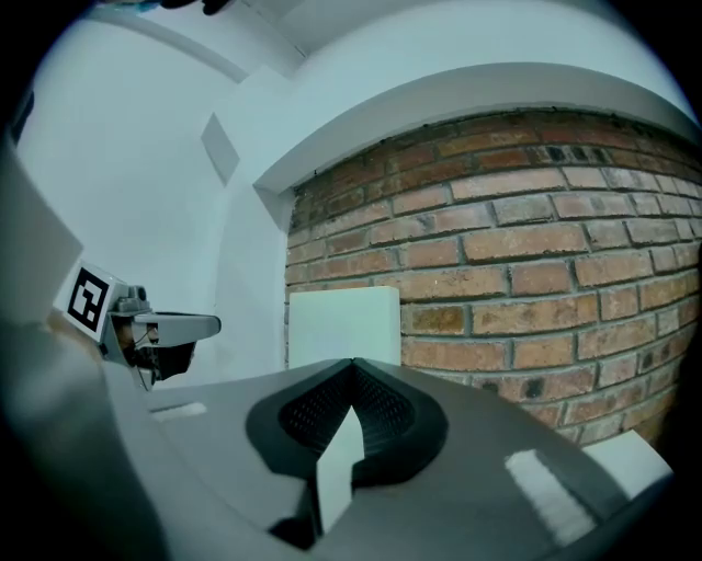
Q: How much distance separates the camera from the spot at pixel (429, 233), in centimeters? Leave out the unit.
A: 28.4
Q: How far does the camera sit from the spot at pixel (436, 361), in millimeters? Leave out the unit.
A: 246
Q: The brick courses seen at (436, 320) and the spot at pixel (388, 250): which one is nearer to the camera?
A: brick courses seen at (436, 320)
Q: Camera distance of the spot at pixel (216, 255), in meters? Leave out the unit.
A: 0.356
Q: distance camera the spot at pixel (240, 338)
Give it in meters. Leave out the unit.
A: 0.373
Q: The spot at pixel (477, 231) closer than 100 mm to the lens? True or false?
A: false
